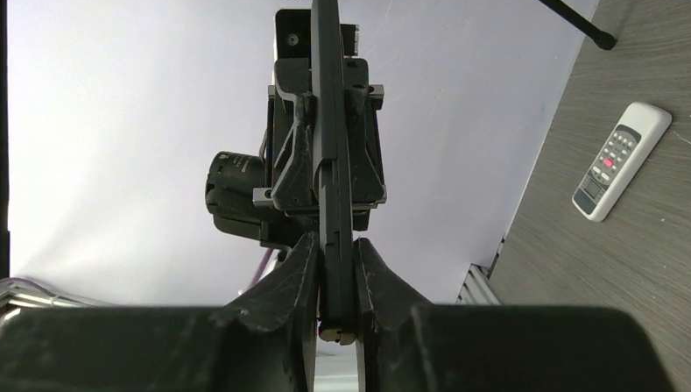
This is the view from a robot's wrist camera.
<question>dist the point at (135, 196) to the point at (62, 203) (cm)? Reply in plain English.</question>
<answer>The distance is about 15.1 cm.</answer>
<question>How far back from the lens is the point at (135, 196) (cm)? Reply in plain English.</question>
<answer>I'd estimate 74.2 cm.</answer>
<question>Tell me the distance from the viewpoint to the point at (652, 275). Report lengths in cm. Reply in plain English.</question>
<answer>I'd estimate 35.4 cm.</answer>
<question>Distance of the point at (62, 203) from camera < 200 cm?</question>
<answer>yep</answer>
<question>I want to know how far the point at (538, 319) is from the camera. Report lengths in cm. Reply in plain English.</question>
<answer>Somewhere near 3.4 cm.</answer>
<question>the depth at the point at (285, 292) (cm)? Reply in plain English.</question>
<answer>8.7 cm from the camera.</answer>
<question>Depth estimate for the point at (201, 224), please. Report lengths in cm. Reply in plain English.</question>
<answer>About 75.4 cm.</answer>
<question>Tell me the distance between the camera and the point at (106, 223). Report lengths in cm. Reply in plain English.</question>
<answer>It's roughly 75.8 cm from the lens.</answer>
